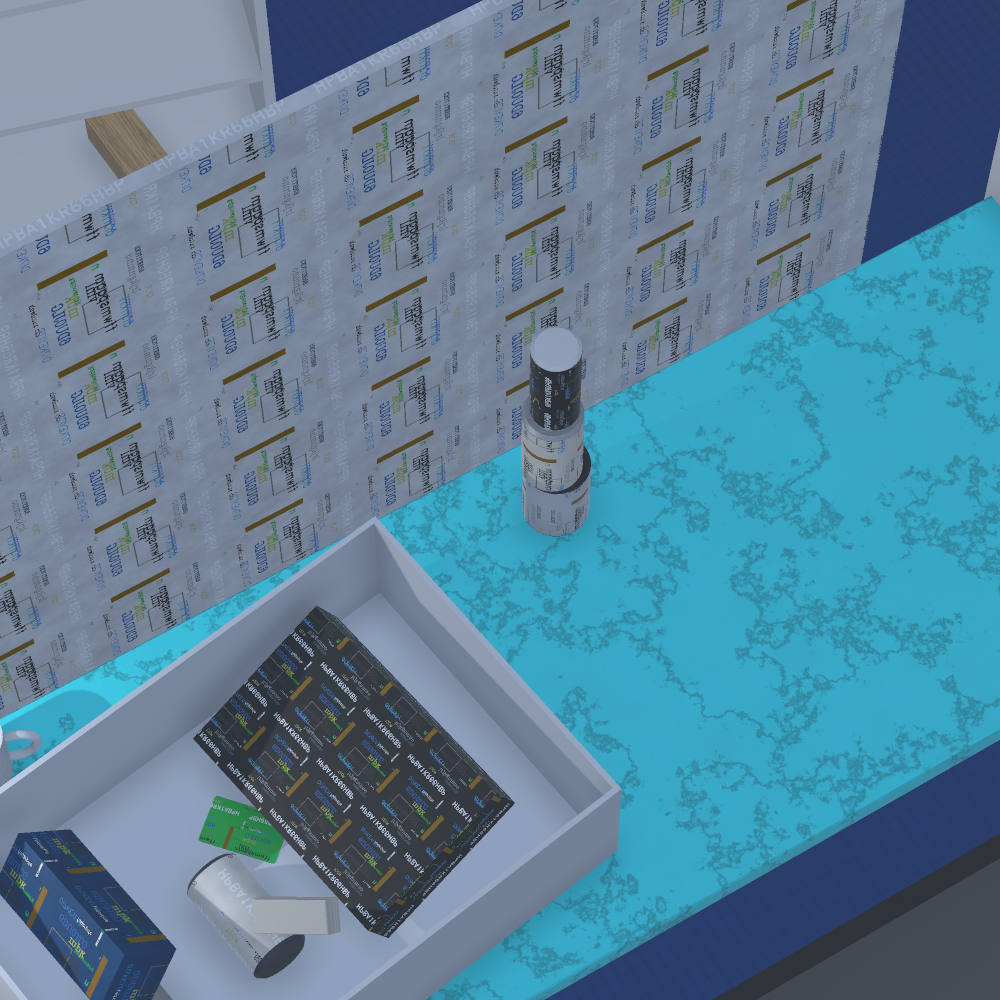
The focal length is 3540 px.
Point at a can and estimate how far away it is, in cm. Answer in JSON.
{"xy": [551, 452], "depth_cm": 370.6}
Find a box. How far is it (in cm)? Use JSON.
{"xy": [353, 772], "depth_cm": 364.7}
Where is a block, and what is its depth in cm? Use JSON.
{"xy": [296, 915], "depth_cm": 355.5}
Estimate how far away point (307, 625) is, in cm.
370.9
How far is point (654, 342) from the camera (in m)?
4.474
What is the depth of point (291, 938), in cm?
360.9
